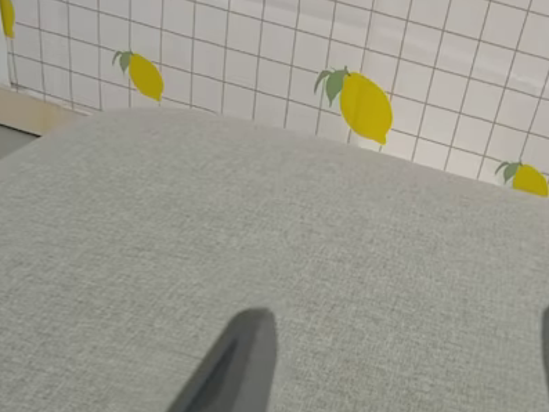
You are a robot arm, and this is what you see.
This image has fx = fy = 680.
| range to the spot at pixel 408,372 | 25.7 centimeters |
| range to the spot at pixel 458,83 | 89.0 centimeters |
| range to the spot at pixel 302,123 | 99.9 centimeters |
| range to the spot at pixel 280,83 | 98.3 centimeters |
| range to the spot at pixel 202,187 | 38.2 centimeters |
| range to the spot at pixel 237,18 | 96.6 centimeters |
